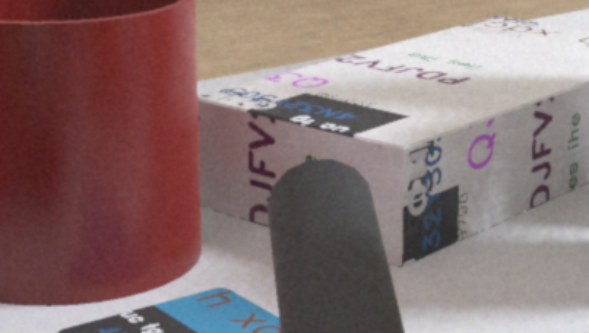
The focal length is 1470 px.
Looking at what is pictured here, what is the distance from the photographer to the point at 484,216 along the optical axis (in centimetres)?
47.5

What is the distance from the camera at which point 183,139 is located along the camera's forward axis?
1.419 feet

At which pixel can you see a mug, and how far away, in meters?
(47, 132), 0.407 meters

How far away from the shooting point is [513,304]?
0.42 m

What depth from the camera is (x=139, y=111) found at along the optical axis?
1.360 feet

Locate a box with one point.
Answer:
(423, 129)

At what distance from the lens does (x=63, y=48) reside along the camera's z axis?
40.0cm

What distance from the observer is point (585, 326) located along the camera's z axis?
0.40 metres

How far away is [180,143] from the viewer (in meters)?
0.43
